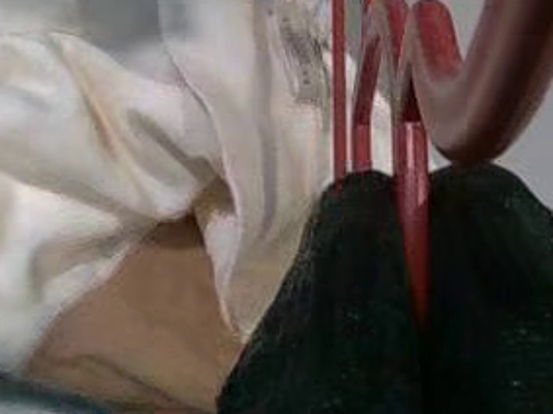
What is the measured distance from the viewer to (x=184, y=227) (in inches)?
10.07

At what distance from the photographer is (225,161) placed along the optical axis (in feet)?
0.78

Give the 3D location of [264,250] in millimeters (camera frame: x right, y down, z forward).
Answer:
(-3, 13, 242)

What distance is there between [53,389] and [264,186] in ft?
0.27

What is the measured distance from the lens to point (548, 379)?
0.198 feet

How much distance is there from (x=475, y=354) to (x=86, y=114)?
0.637ft

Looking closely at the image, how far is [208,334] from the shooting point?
0.23 metres

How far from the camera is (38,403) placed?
0.22 m

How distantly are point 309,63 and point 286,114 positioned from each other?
27 millimetres

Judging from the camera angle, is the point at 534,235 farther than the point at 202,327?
No

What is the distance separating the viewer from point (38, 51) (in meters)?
0.25

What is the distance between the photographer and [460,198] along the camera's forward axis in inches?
3.07

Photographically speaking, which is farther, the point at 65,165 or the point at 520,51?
the point at 65,165

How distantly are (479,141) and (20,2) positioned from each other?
0.25 m

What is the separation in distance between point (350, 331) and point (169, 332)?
16.3 cm

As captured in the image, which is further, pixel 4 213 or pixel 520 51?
pixel 4 213

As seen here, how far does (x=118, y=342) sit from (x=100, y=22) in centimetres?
12.1

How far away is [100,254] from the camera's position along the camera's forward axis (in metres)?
0.23

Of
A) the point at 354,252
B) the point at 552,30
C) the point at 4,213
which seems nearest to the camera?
the point at 552,30

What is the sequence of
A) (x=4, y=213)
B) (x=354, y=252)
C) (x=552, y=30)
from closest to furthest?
(x=552, y=30)
(x=354, y=252)
(x=4, y=213)

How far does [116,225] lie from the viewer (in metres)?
0.23

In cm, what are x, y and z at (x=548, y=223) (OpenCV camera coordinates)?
(2.8, 0.2, 7.9)

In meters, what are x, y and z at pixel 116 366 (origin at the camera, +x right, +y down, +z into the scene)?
(-0.040, 0.040, 0.210)
